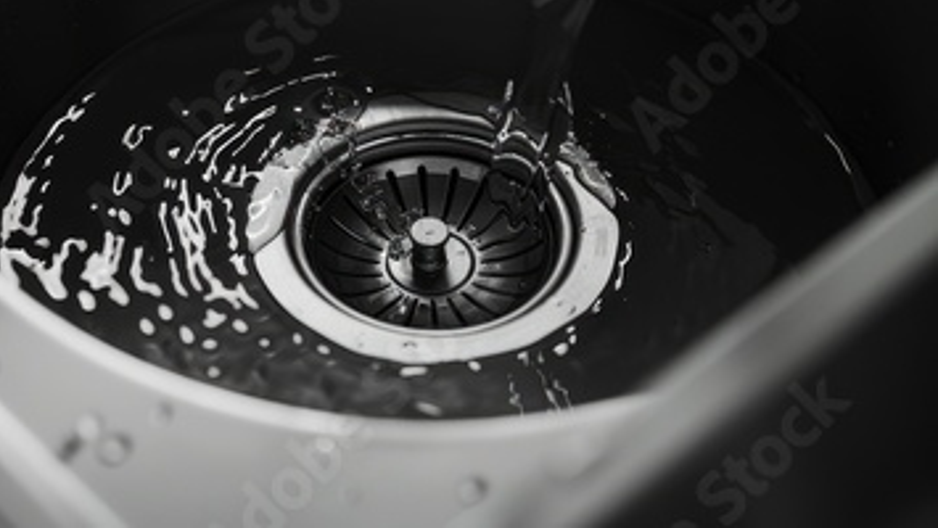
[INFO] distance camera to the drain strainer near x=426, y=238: 849 mm
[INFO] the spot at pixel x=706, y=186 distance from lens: 844 mm
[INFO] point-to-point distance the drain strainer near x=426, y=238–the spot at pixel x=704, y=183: 86 mm
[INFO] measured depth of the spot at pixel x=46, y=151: 859 mm
